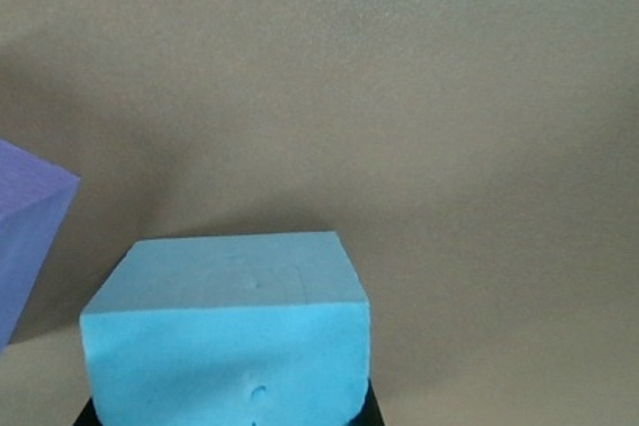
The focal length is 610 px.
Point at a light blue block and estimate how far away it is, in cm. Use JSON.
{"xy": [227, 342], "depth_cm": 12.5}
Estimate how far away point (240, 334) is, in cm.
12.5
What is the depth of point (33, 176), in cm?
15.9
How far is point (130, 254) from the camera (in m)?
0.166
